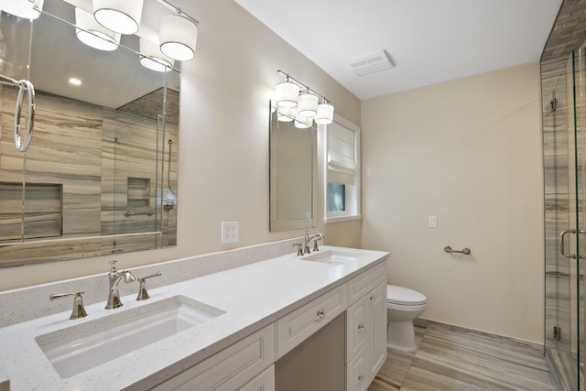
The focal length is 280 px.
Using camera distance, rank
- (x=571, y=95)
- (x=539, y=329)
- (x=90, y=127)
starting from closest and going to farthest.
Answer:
(x=90, y=127) → (x=571, y=95) → (x=539, y=329)

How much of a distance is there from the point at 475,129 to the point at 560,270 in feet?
4.16

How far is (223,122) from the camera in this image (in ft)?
5.06

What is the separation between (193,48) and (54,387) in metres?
1.24

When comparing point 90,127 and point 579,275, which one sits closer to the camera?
point 90,127

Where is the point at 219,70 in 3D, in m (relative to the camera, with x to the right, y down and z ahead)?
(-0.40, -0.69, 1.52)

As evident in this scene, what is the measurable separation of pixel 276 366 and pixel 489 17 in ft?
7.67

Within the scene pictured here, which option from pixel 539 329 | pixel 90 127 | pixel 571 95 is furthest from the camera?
pixel 539 329

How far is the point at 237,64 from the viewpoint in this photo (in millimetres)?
1629

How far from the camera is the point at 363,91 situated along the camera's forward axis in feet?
9.45

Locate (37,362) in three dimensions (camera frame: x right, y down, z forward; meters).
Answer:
(-0.59, 0.38, 0.64)

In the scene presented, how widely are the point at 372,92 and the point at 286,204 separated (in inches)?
68.2

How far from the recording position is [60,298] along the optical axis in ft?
2.90

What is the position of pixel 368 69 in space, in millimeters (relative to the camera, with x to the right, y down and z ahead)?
(646, -1080, 2379)

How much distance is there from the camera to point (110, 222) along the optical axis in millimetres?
1082

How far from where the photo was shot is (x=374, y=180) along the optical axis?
301 cm

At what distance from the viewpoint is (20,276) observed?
880 mm

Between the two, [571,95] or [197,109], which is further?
[571,95]

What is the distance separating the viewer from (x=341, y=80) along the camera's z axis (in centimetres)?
263

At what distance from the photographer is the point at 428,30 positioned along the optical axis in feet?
6.19

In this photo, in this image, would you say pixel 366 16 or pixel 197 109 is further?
pixel 366 16

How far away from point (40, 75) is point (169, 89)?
0.46 meters

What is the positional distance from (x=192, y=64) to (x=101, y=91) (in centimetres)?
47
